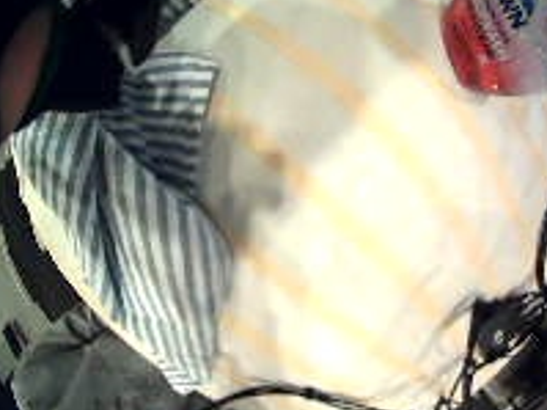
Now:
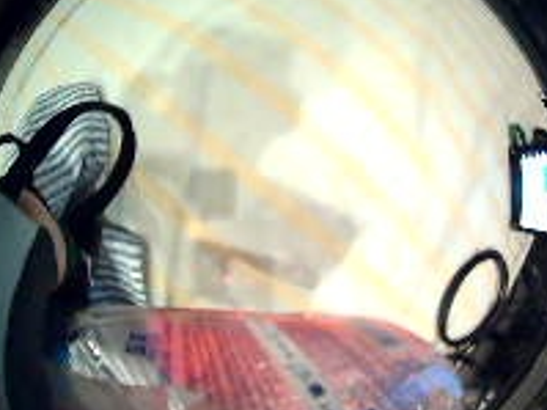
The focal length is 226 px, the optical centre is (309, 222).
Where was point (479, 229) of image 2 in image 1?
out of view
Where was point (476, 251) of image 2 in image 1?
out of view
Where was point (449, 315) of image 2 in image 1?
out of view
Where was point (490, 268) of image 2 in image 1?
out of view
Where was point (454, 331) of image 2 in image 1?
out of view
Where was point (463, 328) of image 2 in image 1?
out of view
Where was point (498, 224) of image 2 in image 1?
out of view
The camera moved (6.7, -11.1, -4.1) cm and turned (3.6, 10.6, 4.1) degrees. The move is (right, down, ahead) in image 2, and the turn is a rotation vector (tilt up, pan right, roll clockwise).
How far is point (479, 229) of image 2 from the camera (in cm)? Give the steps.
Same point in image 1: out of view, so can't triangulate
Depth ≈ 24.6 cm
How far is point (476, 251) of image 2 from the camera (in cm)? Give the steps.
Same point in image 1: out of view, so can't triangulate
Depth ≈ 25.2 cm
